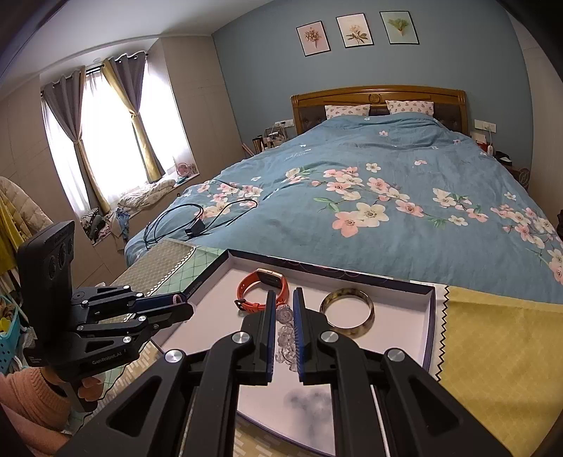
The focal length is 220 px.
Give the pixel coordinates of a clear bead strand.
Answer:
(286, 334)

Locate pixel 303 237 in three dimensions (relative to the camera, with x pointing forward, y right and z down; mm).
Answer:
(490, 47, -14)

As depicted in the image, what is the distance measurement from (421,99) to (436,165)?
118.8 centimetres

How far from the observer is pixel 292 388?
0.172 metres

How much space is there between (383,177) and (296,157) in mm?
480

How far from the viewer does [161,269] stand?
1.287 ft

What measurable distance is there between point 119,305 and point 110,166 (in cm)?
247.5

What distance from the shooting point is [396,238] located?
413mm

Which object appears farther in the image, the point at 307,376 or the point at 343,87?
the point at 343,87

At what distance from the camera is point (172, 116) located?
6.386 feet

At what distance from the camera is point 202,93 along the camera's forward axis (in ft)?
6.716

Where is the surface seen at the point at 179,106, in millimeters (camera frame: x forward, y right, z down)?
(1868, -1153, -1536)

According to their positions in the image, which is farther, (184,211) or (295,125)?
(295,125)

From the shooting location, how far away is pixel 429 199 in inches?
22.14

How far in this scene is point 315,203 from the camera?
552 mm

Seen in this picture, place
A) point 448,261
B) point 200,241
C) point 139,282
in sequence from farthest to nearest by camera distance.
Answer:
1. point 200,241
2. point 139,282
3. point 448,261

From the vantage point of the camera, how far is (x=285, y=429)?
0.138m

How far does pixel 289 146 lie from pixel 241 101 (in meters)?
1.607
